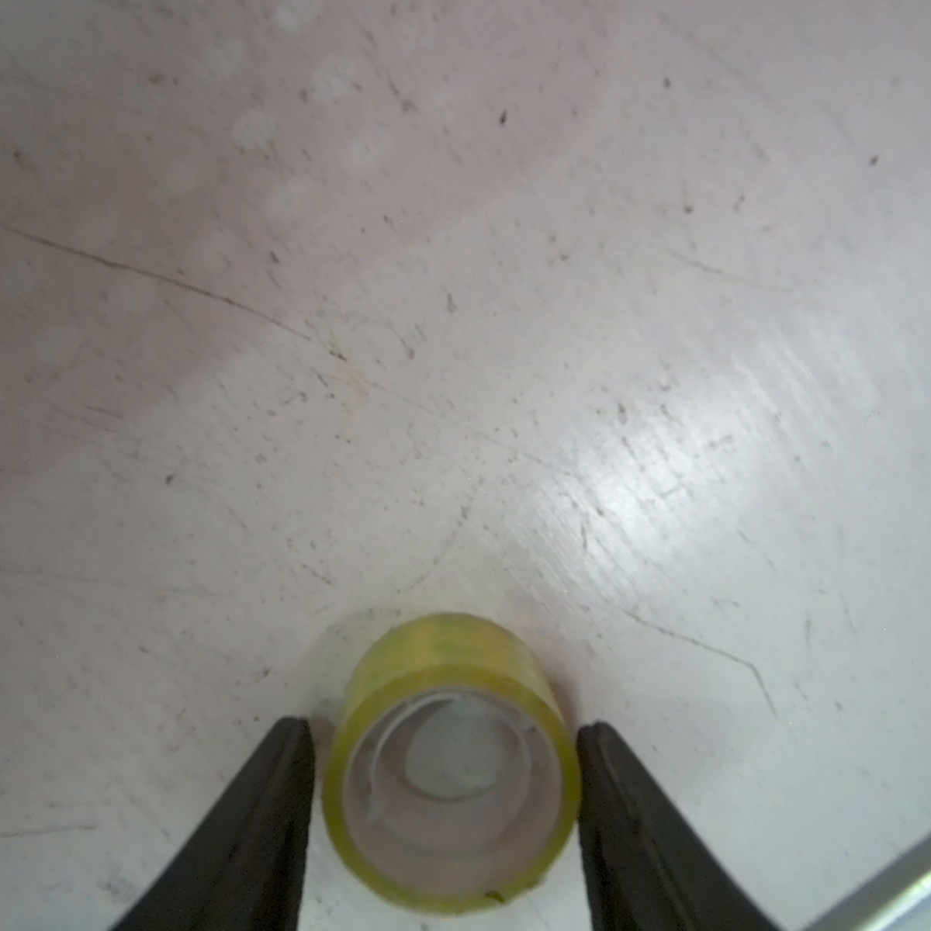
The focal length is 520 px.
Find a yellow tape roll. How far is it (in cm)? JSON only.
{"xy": [454, 770], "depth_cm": 10.2}
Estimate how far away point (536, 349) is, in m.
0.091
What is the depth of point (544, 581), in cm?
9.7
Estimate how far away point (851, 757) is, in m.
0.105
